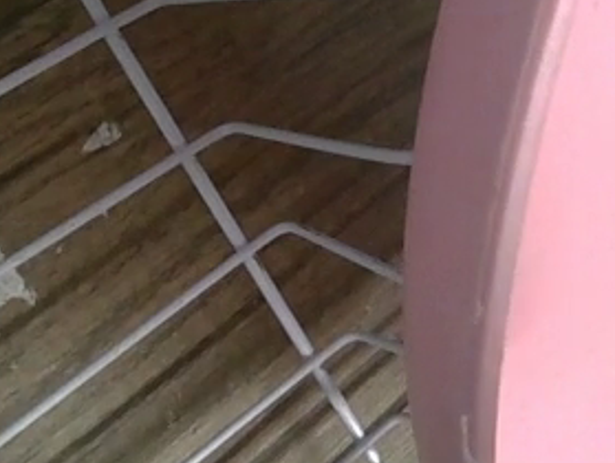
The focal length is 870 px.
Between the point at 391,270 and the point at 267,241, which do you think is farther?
the point at 391,270

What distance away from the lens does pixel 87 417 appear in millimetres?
208

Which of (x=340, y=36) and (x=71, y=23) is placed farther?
(x=340, y=36)

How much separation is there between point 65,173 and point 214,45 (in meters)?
0.051

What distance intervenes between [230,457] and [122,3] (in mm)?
118

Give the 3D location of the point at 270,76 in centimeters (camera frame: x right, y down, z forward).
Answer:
(-1.0, -4.1, 23.4)

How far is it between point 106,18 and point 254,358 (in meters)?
0.093

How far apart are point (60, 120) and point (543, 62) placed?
0.492 feet

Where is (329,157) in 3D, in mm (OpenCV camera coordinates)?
(6, -20, 243)

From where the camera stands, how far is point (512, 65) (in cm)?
8.2

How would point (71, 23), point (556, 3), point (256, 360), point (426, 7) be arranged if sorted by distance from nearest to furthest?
1. point (556, 3)
2. point (71, 23)
3. point (256, 360)
4. point (426, 7)

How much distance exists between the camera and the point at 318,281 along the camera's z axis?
0.788 ft

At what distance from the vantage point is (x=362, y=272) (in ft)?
0.813

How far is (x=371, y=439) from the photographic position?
246 millimetres

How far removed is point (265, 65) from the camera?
233 millimetres

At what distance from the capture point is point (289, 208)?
236 mm

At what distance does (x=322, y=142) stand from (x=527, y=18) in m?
0.158

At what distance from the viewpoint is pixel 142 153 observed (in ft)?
0.709

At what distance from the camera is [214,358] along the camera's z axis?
0.225 metres

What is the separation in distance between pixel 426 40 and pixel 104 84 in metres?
0.099

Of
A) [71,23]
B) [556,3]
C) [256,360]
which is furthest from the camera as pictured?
[256,360]

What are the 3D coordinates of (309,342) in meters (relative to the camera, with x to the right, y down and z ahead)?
(0.001, 0.031, 0.239)

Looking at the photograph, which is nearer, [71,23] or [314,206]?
[71,23]
